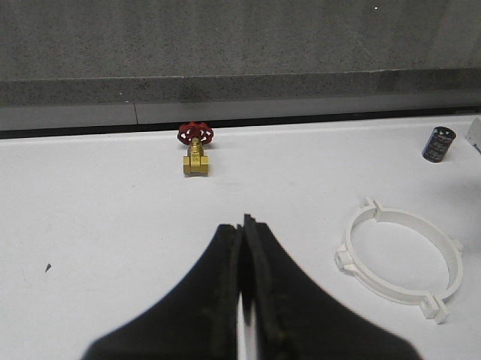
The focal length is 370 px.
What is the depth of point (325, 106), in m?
0.604
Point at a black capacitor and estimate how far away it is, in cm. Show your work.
Position in the image: (441, 138)
Edge pixels: (430, 161), (447, 127)
Span in the image = √((447 − 430)² + (161 − 127)²) = 38 px
True span ≈ 5.3 cm
Depth = focal length × true span ÷ span in the image = 370 × 5.3 ÷ 38 = 51.6 cm
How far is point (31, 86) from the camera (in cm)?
49.6
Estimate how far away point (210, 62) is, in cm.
55.1
